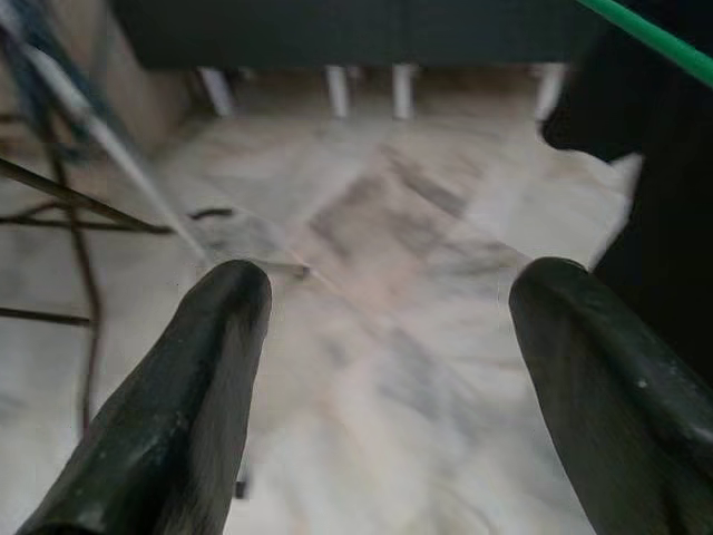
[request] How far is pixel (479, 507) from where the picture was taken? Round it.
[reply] roughly 64 cm
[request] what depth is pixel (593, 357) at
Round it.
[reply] roughly 7 cm
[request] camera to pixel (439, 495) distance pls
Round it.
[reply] roughly 66 cm
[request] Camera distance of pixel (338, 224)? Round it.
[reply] roughly 103 cm
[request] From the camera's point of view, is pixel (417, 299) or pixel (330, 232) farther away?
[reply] pixel (330, 232)
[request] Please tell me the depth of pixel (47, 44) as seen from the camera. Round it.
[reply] roughly 36 cm
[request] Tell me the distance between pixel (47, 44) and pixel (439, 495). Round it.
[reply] roughly 70 cm
